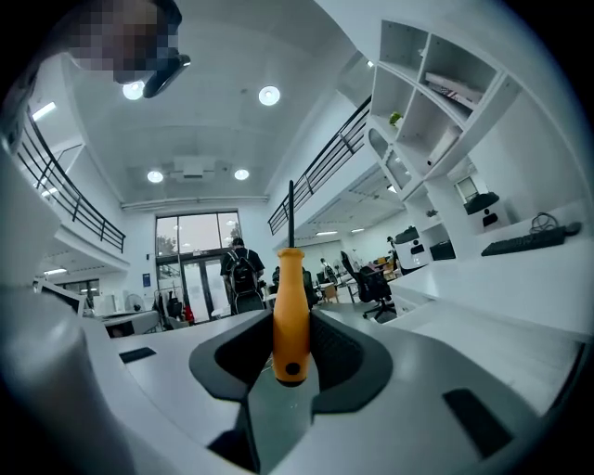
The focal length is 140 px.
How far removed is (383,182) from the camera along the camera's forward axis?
346.2 cm

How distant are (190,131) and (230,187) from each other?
281.6 cm

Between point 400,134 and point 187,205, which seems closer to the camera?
point 400,134

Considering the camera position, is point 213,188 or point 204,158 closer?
point 204,158

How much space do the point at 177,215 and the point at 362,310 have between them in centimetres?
670.7

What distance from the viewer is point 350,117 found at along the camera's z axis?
8.340 feet

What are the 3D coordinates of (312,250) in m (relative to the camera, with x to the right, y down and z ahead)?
(0.997, 0.556, 6.888)

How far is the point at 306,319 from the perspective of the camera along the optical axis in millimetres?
94

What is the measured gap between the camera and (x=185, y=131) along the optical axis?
304.2cm

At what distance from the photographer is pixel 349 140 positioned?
2.732 meters

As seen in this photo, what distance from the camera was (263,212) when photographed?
6.594m

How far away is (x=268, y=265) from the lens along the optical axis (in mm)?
5830

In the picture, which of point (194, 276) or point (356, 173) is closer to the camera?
point (356, 173)

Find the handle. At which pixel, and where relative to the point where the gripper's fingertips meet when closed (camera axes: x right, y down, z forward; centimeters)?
[290,311], offset (0.6, -0.2, -1.3)

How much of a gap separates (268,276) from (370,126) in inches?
220.52

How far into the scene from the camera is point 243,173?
5.033 metres

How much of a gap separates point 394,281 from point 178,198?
660.4 centimetres

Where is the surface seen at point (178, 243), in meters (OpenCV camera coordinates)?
(-4.189, 0.137, 4.366)
